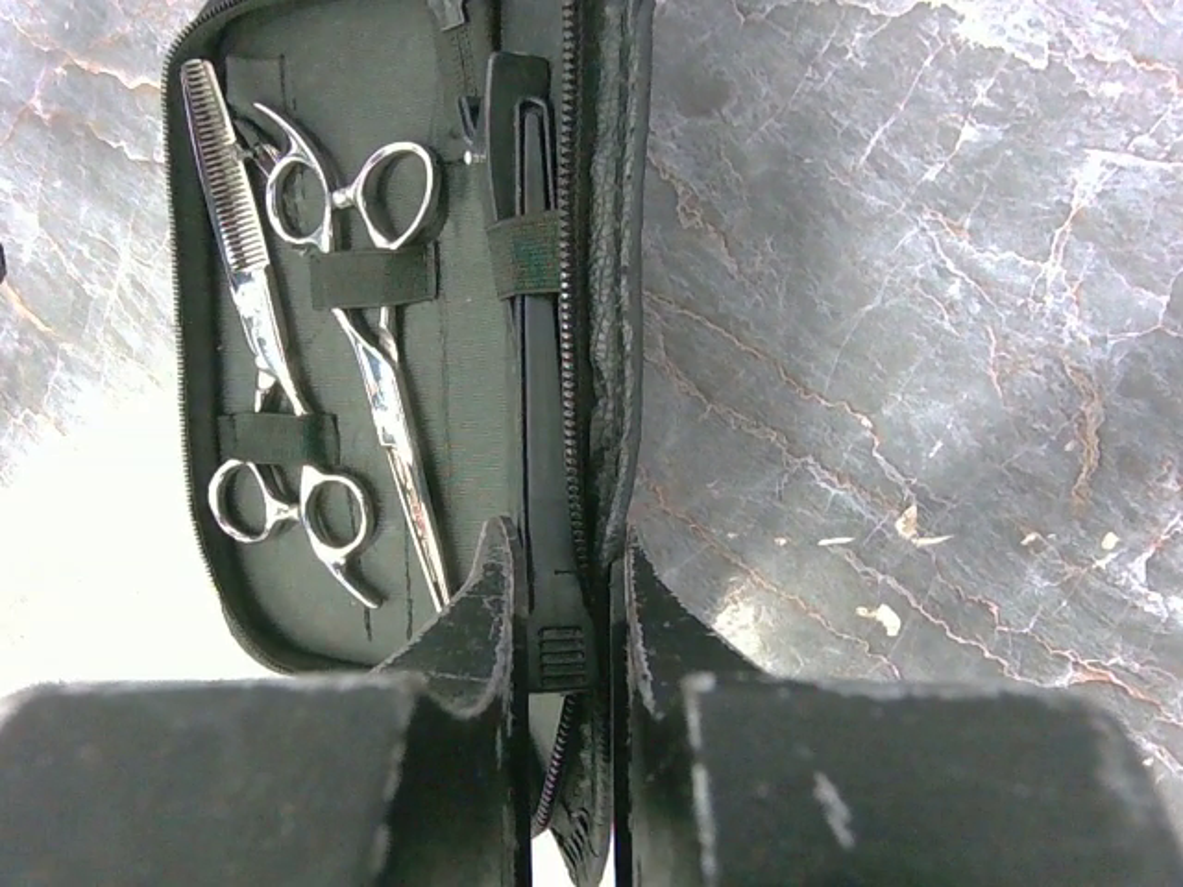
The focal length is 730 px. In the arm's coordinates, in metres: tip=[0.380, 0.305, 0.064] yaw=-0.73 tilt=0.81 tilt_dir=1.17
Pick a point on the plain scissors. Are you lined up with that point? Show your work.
Plain scissors: at (379, 368)
Where the gripper would land, going straight down: (578, 546)
Offset right in the image ≈ -0.074 m
Offset up in the image ≈ 0.037 m
Image right, in the arm's axes = (cos(yaw), sin(yaw)) = (cos(-0.73), sin(-0.73)) = (0.745, -0.667)
Image up, in the arm's axes = (-sin(yaw), cos(yaw)) = (0.667, 0.745)
Move = offset right × image right + offset up × image up = -0.074 × (0.745, -0.667) + 0.037 × (0.667, 0.745) = (-0.030, 0.077) m
Target = tip + move = (0.380, 0.305) + (-0.030, 0.077) = (0.350, 0.382) m
Distance to move = √((-0.030)² + 0.077²) = 0.083 m
Lined up (within 0.02 m)? 0.083 ≥ 0.02, so no
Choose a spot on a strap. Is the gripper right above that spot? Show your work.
Strap: at (524, 241)
Where the gripper would land, going straight down: (578, 546)
Offset right in the image ≈ -0.009 m
Offset up in the image ≈ 0.061 m
Image right, in the arm's axes = (cos(yaw), sin(yaw)) = (cos(-0.73), sin(-0.73)) = (0.745, -0.667)
Image up, in the arm's axes = (-sin(yaw), cos(yaw)) = (0.667, 0.745)
Move = offset right × image right + offset up × image up = -0.009 × (0.745, -0.667) + 0.061 × (0.667, 0.745) = (0.034, 0.051) m
Target = tip + move = (0.380, 0.305) + (0.034, 0.051) = (0.414, 0.356) m
Distance to move = √(0.034² + 0.051²) = 0.061 m
Lined up (within 0.02 m)? 0.061 ≥ 0.02, so no
